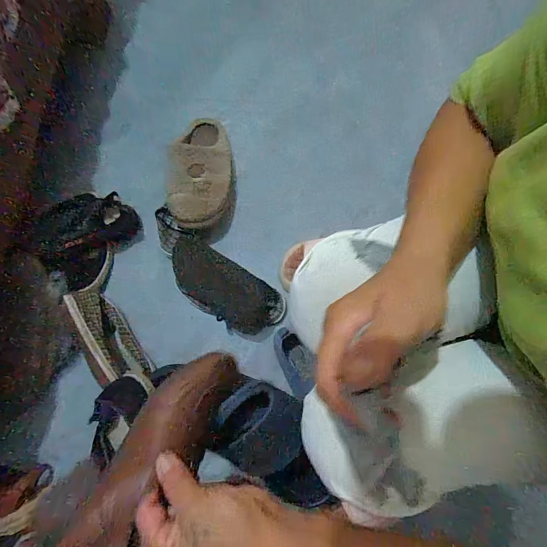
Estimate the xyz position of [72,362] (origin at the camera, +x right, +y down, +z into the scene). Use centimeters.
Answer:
(-39.4, 17.4, 64.9)

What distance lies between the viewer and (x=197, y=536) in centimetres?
24.6

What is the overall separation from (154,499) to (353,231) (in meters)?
0.29

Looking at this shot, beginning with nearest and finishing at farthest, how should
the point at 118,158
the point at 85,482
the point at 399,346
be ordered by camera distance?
the point at 399,346 → the point at 85,482 → the point at 118,158

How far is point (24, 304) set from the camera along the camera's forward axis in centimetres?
61.5

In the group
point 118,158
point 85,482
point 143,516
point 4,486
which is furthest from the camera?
point 118,158

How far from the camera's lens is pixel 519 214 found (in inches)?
8.71

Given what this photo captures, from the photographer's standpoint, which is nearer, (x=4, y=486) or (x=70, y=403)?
(x=4, y=486)

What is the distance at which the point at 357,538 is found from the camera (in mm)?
254

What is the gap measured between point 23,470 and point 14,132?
0.59 meters

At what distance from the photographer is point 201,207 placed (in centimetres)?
65.2

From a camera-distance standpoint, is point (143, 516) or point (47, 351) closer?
point (143, 516)

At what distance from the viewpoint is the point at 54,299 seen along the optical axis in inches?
25.01

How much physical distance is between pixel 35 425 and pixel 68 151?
1.701 feet

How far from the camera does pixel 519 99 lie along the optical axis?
0.24 m

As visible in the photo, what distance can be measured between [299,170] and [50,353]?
2.011 feet

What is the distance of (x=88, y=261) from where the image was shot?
0.67 metres

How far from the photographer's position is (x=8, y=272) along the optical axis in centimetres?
59.8

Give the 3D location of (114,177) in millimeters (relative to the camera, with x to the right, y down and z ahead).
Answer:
(-343, -207, 713)

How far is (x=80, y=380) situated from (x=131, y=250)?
0.901ft

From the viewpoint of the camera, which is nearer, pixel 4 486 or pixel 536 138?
pixel 536 138

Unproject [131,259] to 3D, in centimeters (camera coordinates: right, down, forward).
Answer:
(-30.3, -2.9, 70.6)

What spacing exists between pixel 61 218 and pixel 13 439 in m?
0.41
